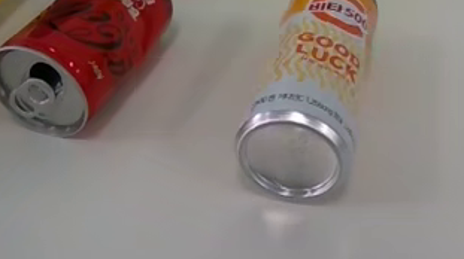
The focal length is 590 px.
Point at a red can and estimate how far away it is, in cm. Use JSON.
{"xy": [81, 48], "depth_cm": 27.8}
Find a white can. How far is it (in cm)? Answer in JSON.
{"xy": [308, 101], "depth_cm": 24.4}
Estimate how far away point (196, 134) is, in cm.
30.5
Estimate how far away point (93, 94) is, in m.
0.28
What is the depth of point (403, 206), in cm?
27.5
